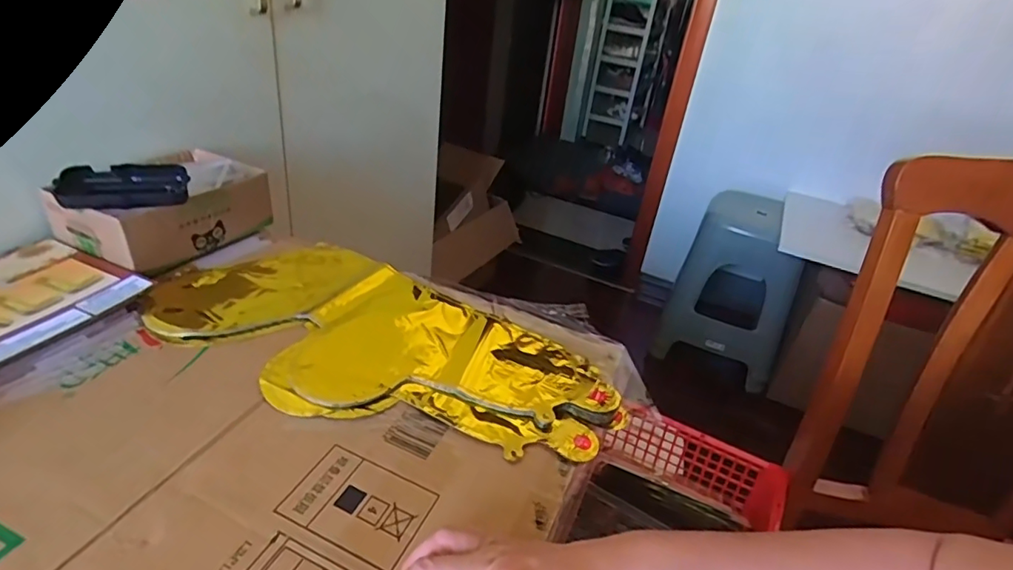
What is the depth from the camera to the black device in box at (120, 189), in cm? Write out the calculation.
Opposite edges: (51, 189), (188, 185)
Real span across the view: about 13.8 cm
Span in pixels = sqrt((188 - 51)^2 + (189 - 185)^2) = 137 px
Focal length: about 550 px
Distance from the camera = focal length * real span / span in pixels = 550 * 13.8 / 137 = 55.4 cm
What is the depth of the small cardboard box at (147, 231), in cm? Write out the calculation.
Opposite edges: (53, 236), (268, 181)
Real span across the view: about 25.1 cm
Span in pixels = sqrt((268 - 53)^2 + (236 - 181)^2) = 222 px
Distance from the camera = focal length * real span / span in pixels = 550 * 25.1 / 222 = 62.2 cm
